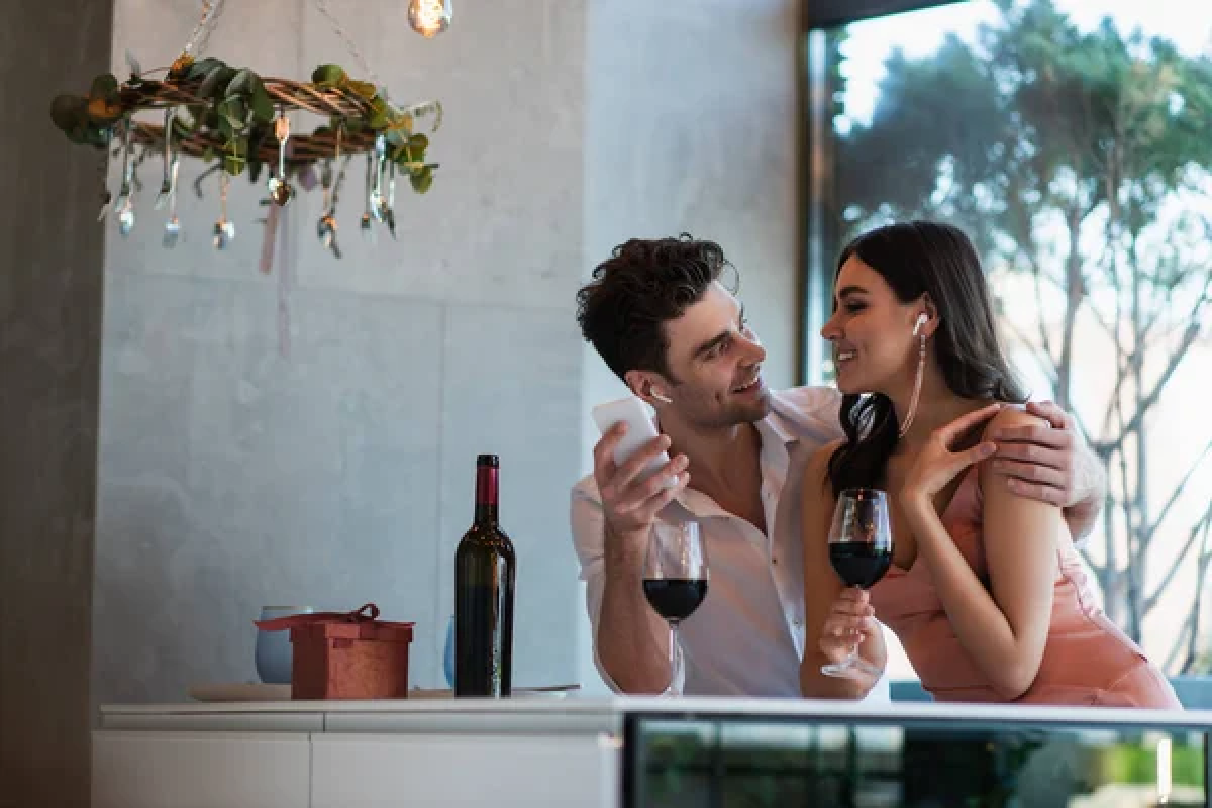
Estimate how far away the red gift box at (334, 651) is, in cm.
251.2
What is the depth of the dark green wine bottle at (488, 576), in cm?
246.1
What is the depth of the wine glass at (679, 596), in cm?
213.5
